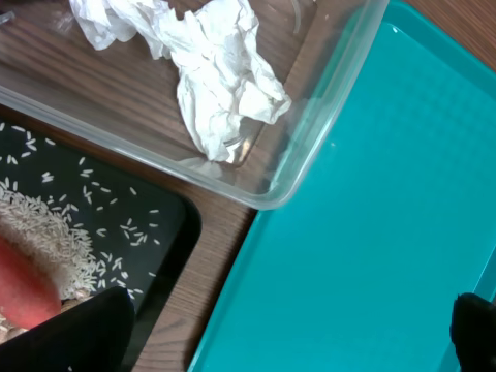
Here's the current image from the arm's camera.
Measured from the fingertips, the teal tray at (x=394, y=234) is 271 mm away.
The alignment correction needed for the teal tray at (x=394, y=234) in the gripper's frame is 104 mm to the right and 123 mm down.
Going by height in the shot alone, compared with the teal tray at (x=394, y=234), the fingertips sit lower.
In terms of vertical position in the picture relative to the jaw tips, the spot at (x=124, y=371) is further down.
